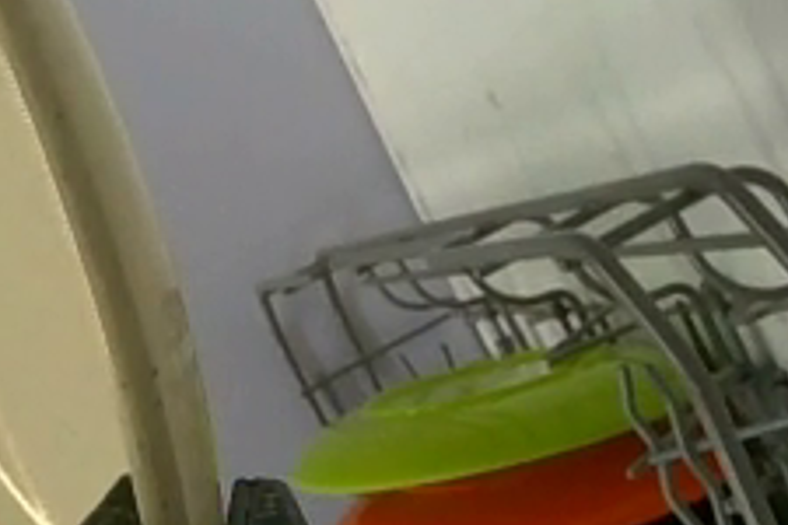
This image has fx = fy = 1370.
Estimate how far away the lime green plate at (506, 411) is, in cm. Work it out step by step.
Physical size ~ 12.6 cm
Edges: (296, 469), (671, 366)
Apparent size = sqrt((671 - 296)**2 + (469 - 366)**2) = 389 px
Distance = focal length * physical size / apparent size = 1370 * 12.6 / 389 = 44.4 cm
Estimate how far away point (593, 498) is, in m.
0.41
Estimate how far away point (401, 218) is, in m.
0.69
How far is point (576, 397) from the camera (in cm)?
42.3
